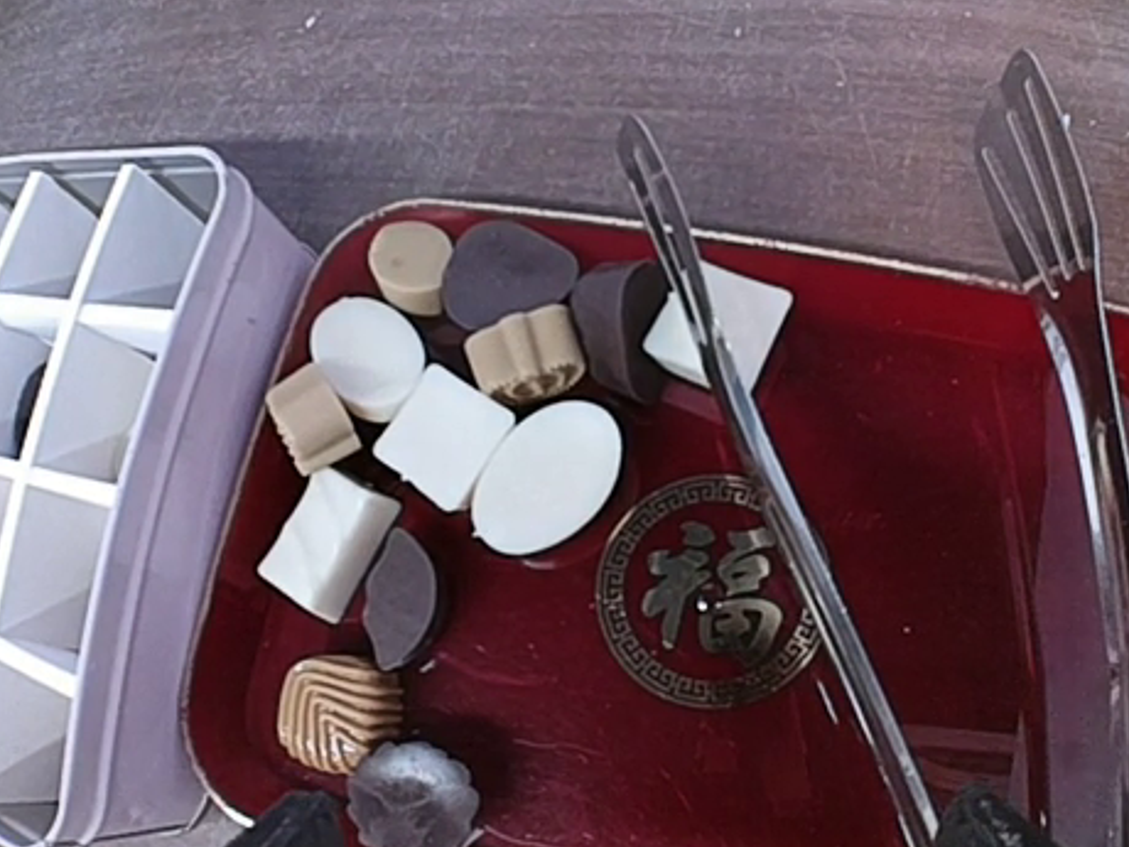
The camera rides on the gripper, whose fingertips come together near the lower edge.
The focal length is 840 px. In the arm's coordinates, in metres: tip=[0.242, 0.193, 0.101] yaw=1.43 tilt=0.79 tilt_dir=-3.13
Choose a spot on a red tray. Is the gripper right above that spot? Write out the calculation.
Red tray: pixel (666, 826)
Spot straight below the gripper: (695, 776)
Gap right in the picture ≈ -0.006 m
Gap up in the picture ≈ -0.012 m
Picture right, in the arm's axes = (cos(yaw), sin(yaw)) = (cos(1.43), sin(1.43)) = (0.140, 0.990)
Picture up, in the arm's axes = (-sin(yaw), cos(yaw)) = (-0.990, 0.140)
Move = gap right × picture right + gap up × picture up = -0.006 × (0.140, 0.990) + (-0.012) × (-0.990, 0.140) = (0.011, -0.008) m
Target = tip + move = (0.242, 0.193) + (0.011, -0.008) = (0.253, 0.185) m
Length of the move = √(0.011² + (-0.008)²) = 0.014 m
Lined up (within 0.02 m)? 0.014 < 0.02, so yes
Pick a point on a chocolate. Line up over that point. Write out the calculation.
Chocolate: pixel (506, 268)
Spot straight below the gripper: (695, 776)
Gap right in the picture ≈ -0.040 m
Gap up in the picture ≈ 0.122 m
Picture right, in the arm's axes = (cos(yaw), sin(yaw)) = (cos(1.43), sin(1.43)) = (0.140, 0.990)
Picture up, in the arm's axes = (-sin(yaw), cos(yaw)) = (-0.990, 0.140)
Move = gap right × picture right + gap up × picture up = -0.040 × (0.140, 0.990) + 0.122 × (-0.990, 0.140) = (-0.126, -0.023) m
Target = tip + move = (0.242, 0.193) + (-0.126, -0.023) = (0.116, 0.170) m
Length of the move = √((-0.126)² + (-0.023)²) = 0.128 m
Lined up before moving (within 0.02 m)? 0.128 ≥ 0.02, so no
